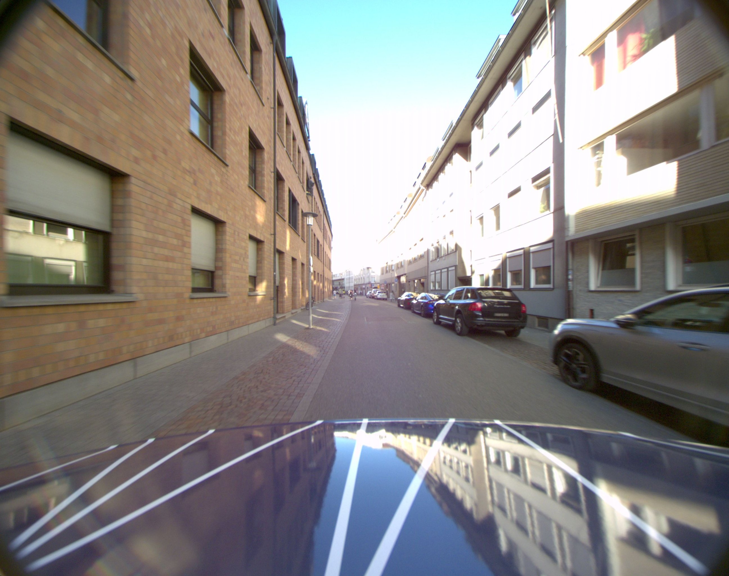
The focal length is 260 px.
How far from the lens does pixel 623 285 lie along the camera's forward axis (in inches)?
270

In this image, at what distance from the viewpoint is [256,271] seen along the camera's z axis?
10250 millimetres

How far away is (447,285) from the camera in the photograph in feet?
64.3

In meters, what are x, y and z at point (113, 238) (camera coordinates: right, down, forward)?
(-4.22, -0.87, 4.28)

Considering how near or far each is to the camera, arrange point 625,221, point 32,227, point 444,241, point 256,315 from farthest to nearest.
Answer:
point 444,241
point 256,315
point 625,221
point 32,227

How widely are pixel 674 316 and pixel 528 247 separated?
8181mm

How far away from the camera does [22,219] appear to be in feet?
10.6

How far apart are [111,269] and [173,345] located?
1.84 meters

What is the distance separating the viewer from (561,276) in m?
8.52

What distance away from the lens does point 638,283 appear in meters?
6.21

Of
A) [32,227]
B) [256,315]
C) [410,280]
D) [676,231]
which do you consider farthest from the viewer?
[410,280]

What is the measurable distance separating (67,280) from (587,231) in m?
11.5

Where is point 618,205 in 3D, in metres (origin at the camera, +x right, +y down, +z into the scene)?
(6.44, -2.19, 6.54)

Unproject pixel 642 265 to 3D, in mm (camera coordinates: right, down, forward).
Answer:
(6660, -600, 6169)

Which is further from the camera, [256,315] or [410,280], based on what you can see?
[410,280]

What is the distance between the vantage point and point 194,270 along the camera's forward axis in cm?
647

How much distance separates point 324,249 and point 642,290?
99.3 feet

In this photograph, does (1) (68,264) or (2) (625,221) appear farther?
(2) (625,221)

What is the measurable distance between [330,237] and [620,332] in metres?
44.9

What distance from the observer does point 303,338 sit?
8.95m

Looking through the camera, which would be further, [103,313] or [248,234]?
[248,234]

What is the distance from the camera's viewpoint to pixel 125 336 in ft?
14.0

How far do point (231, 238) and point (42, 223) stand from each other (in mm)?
4341
